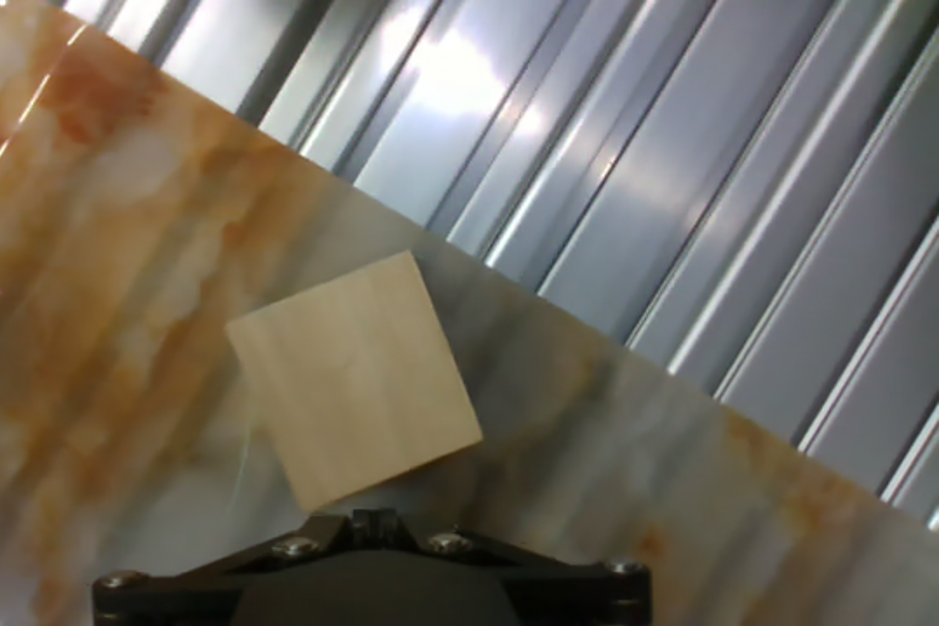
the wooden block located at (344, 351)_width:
2.3 in
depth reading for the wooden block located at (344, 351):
9.1 in
